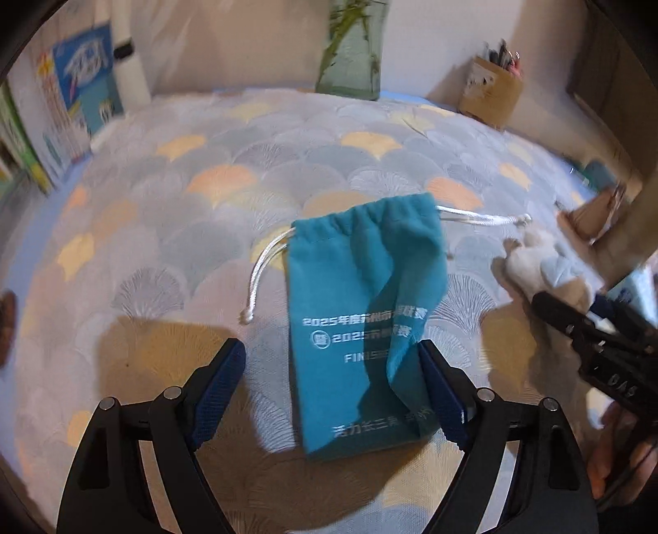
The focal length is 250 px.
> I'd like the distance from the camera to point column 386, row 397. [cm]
10.9 cm
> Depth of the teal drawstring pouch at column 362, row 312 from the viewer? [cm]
12.9 cm
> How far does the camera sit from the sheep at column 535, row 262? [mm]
132 mm
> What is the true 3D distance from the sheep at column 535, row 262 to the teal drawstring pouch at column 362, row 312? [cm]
13.0 cm
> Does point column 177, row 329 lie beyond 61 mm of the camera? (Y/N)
Y
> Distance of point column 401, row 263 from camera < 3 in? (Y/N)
N
